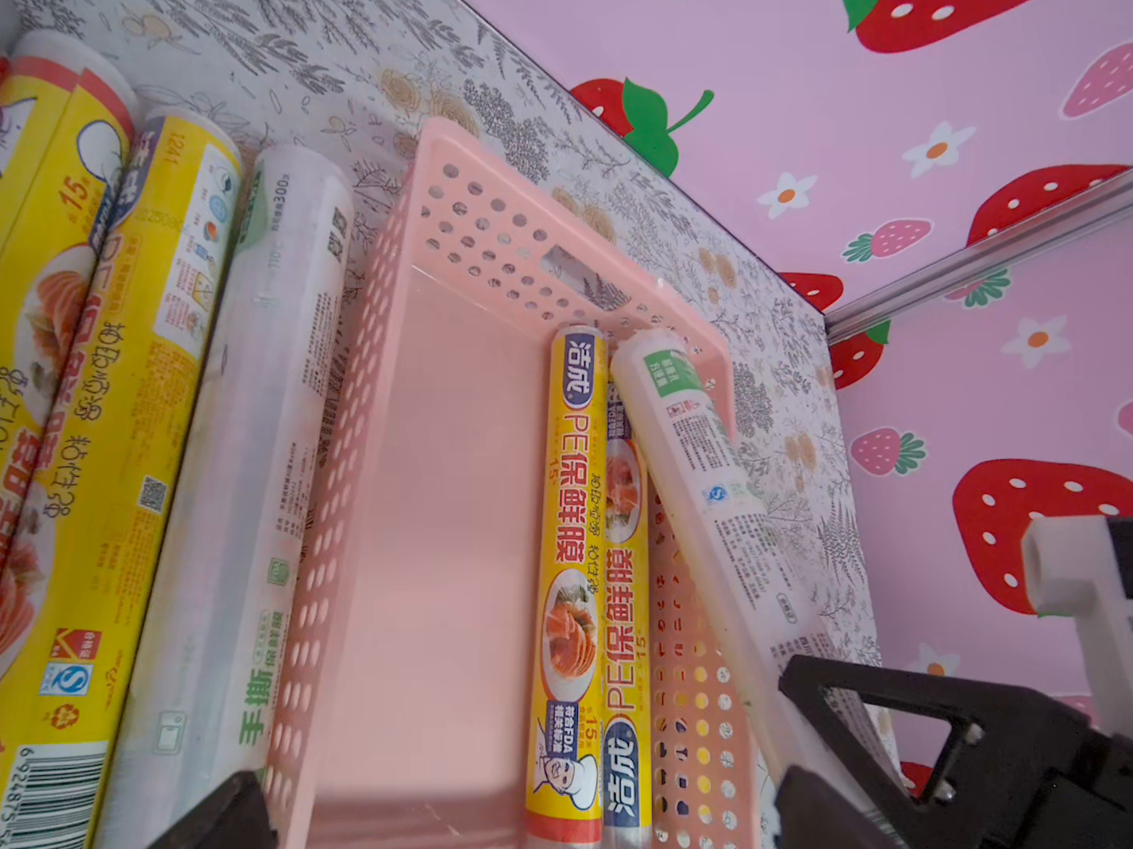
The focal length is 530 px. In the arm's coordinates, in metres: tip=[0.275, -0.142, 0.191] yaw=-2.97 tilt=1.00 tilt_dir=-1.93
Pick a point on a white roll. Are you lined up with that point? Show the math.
White roll: pixel (225, 583)
Spot straight below the gripper: (276, 734)
Error right in the image ≈ -0.035 m
Error up in the image ≈ 0.050 m
Image right, in the arm's axes = (cos(yaw), sin(yaw)) = (cos(-2.97), sin(-2.97)) = (-0.985, -0.171)
Image up, in the arm's axes = (-sin(yaw), cos(yaw)) = (0.171, -0.985)
Move = error right × image right + error up × image up = -0.035 × (-0.985, -0.171) + 0.050 × (0.171, -0.985) = (0.043, -0.043) m
New position = tip + move = (0.275, -0.142) + (0.043, -0.043) = (0.318, -0.185) m
Distance to move = √(0.043² + (-0.043)²) = 0.061 m
Lined up (within 0.02 m)? 0.061 ≥ 0.02, so no
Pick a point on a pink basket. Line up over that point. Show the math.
Pink basket: pixel (394, 789)
Spot straight below the gripper: (276, 734)
Error right in the image ≈ 0.056 m
Error up in the image ≈ -0.025 m
Image right, in the arm's axes = (cos(yaw), sin(yaw)) = (cos(-2.97), sin(-2.97)) = (-0.985, -0.171)
Image up, in the arm's axes = (-sin(yaw), cos(yaw)) = (0.171, -0.985)
Move = error right × image right + error up × image up = 0.056 × (-0.985, -0.171) + (-0.025) × (0.171, -0.985) = (-0.059, 0.015) m
New position = tip + move = (0.275, -0.142) + (-0.059, 0.015) = (0.216, -0.127) m
Distance to move = √((-0.059)² + 0.015²) = 0.061 m
Already lined up (within 0.02 m)? 0.061 ≥ 0.02, so no
